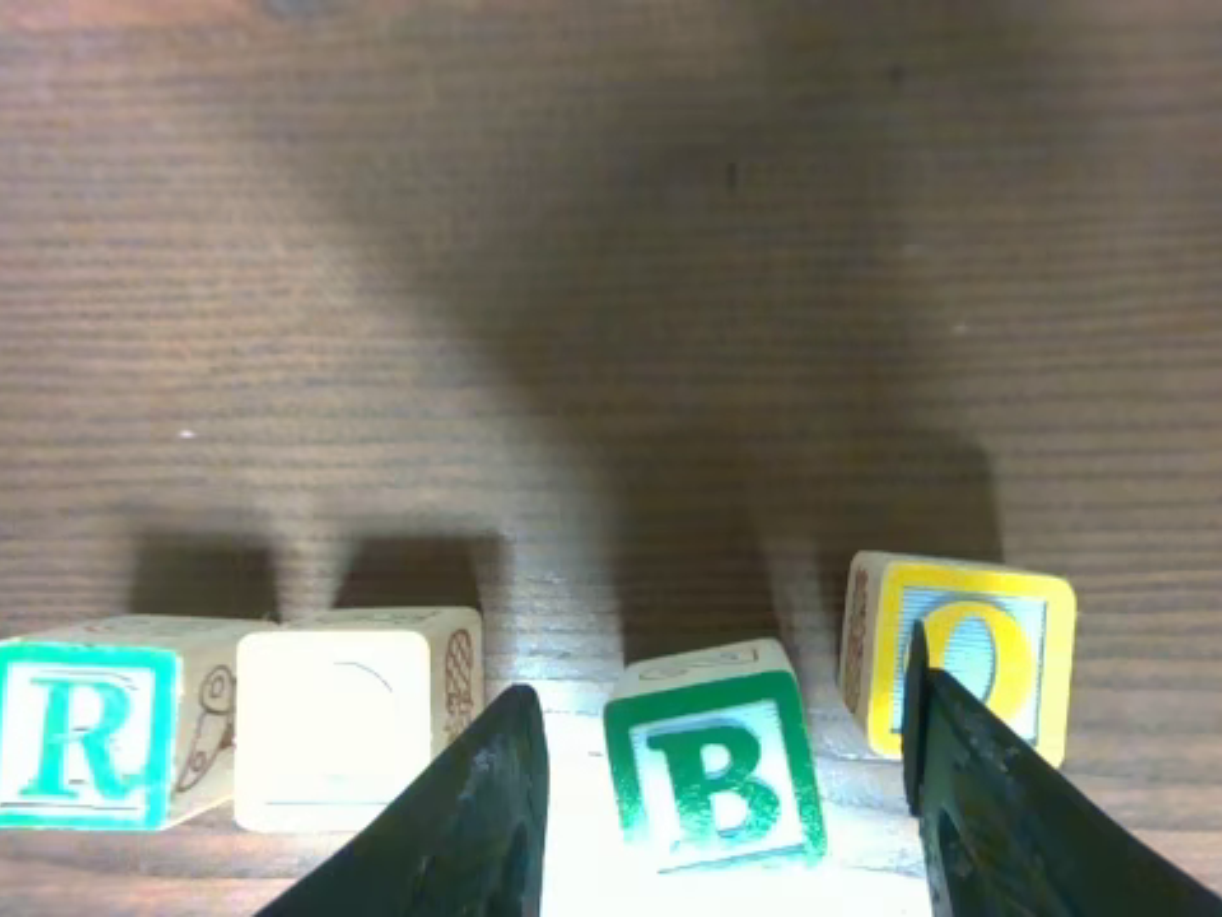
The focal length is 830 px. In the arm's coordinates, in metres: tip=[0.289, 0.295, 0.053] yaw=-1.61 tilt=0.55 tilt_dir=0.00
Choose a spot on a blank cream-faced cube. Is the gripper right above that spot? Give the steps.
Blank cream-faced cube: at (352, 724)
Going straight down, the gripper lands at: (716, 710)
Gap right in the image ≈ -0.055 m
Gap up in the image ≈ -0.003 m
Image right, in the arm's axes = (cos(yaw), sin(yaw)) = (cos(-1.61), sin(-1.61)) = (-0.039, -0.999)
Image up, in the arm's axes = (-sin(yaw), cos(yaw)) = (0.999, -0.039)
Move = gap right × image right + gap up × image up = -0.055 × (-0.039, -0.999) + (-0.003) × (0.999, -0.039) = (-0.001, 0.055) m
Goal = tip + move = (0.289, 0.295) + (-0.001, 0.055) = (0.288, 0.350) m
Distance to move = √((-0.001)² + 0.055²) = 0.055 m
Lined up (within 0.02 m)? 0.055 ≥ 0.02, so no
